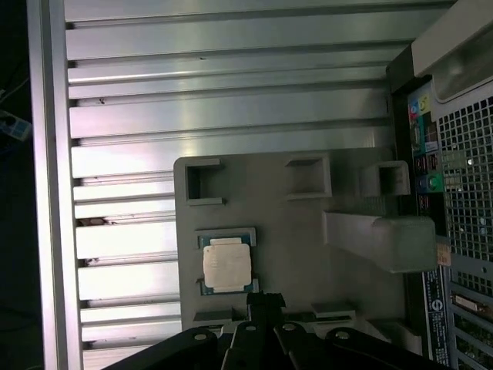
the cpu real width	0.044 metres
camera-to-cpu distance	0.278 metres
